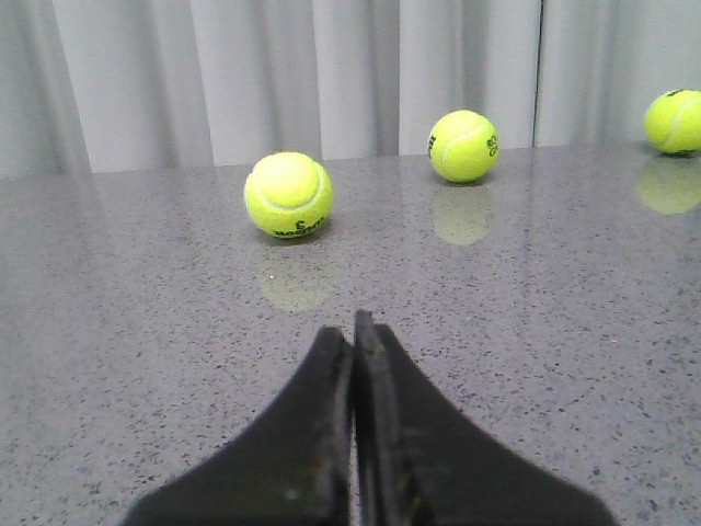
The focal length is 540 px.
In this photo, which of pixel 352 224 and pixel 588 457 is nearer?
pixel 588 457

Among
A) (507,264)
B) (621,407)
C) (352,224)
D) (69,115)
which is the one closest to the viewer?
(621,407)

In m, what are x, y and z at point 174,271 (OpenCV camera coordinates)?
(-0.131, 0.024, 0.399)

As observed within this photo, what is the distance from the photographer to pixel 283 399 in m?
0.087

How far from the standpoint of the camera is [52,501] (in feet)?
0.679

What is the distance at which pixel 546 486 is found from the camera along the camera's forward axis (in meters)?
0.062

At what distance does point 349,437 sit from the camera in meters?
0.095

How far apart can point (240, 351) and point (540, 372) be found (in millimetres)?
154

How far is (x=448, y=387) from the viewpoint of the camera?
24.9cm

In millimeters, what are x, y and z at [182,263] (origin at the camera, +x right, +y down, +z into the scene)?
(-130, 19, 413)

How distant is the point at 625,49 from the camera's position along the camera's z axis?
0.626m

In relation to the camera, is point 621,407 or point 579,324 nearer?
point 621,407

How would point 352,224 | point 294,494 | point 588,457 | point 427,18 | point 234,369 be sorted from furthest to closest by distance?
point 427,18
point 352,224
point 234,369
point 588,457
point 294,494

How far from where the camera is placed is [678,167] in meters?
0.528

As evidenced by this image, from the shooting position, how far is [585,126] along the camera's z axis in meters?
0.653

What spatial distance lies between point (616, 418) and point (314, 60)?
52.7 cm

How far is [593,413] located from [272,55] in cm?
55.1

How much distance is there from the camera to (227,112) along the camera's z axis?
0.663m

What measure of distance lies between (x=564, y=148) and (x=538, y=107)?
57 millimetres

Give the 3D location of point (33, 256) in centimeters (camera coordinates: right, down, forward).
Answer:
(-26.7, 1.5, 45.4)

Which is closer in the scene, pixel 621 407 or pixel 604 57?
pixel 621 407

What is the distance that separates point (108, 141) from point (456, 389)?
600 mm

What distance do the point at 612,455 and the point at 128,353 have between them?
0.243 metres
